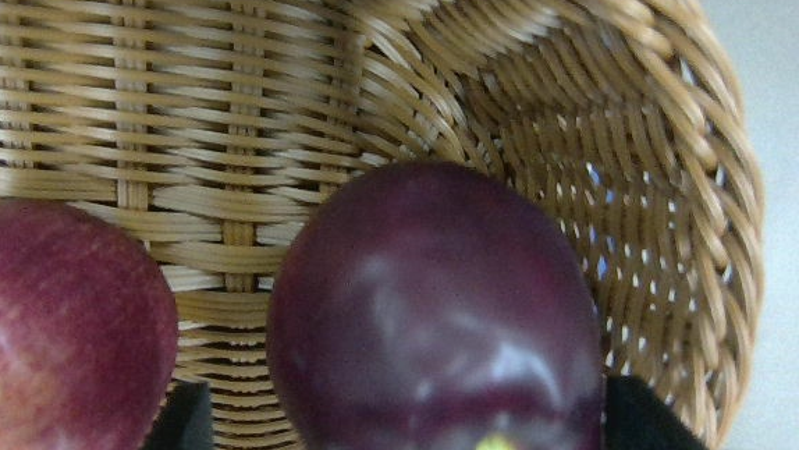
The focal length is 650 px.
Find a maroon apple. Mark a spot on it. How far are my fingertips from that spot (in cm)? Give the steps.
Where the fingertips would meet: at (404, 393), depth ≈ 16.0 cm
Maroon apple: at (434, 330), depth ≈ 12.8 cm
Forward = object depth − fingertip depth = 12.8 − 16.0 = -3.2 cm
Right of the fingertips ≈ 0.4 cm
Down from the fingertips ≈ -2.4 cm
Distance = √(forward² + right² + down²) = √((-3.2)² + 0.4² + (-2.4)²) = 4.0 cm
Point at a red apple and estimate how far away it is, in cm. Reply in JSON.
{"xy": [42, 312], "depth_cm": 13.3}
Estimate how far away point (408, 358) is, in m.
0.128
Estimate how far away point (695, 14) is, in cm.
12.5
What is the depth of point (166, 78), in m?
0.176
